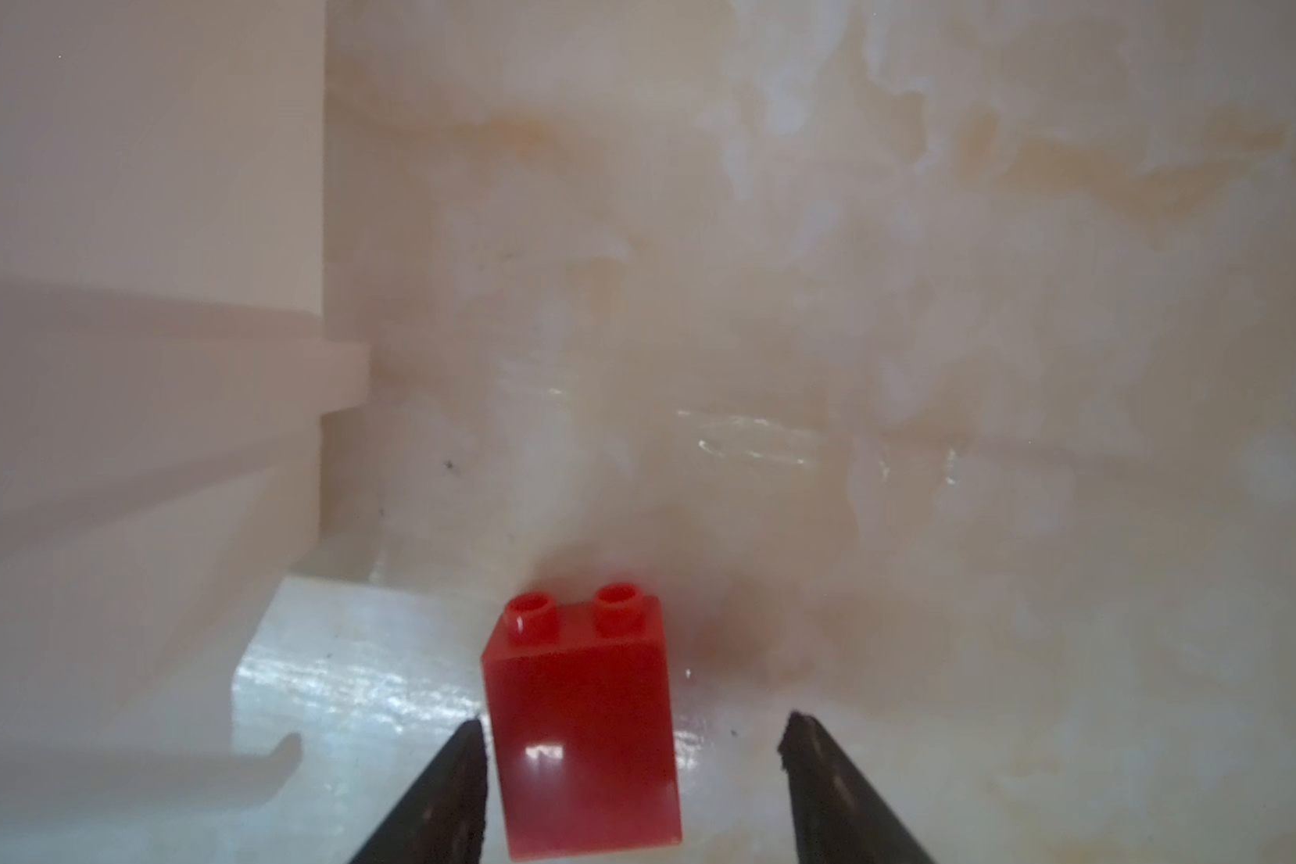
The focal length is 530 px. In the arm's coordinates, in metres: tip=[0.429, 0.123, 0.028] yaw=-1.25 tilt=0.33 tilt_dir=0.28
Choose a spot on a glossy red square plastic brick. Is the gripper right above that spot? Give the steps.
Glossy red square plastic brick: at (574, 662)
Where the gripper would land: (628, 748)
Error right in the image: about -0.009 m
Error up in the image: about 0.017 m
Image right, in the arm's axes = (cos(yaw), sin(yaw)) = (cos(-1.25), sin(-1.25)) = (0.315, -0.949)
Image up, in the arm's axes = (-sin(yaw), cos(yaw)) = (0.949, 0.315)
Move = error right * image right + error up * image up = -0.009 * (0.315, -0.949) + 0.017 * (0.949, 0.315) = (0.013, 0.014) m
Goal = tip + move = (0.429, 0.123) + (0.013, 0.014) = (0.442, 0.137) m
Distance to move = sqrt(0.013^2 + 0.014^2) = 0.019 m
Lined up (within 0.02 m)? 0.019 < 0.02, so yes
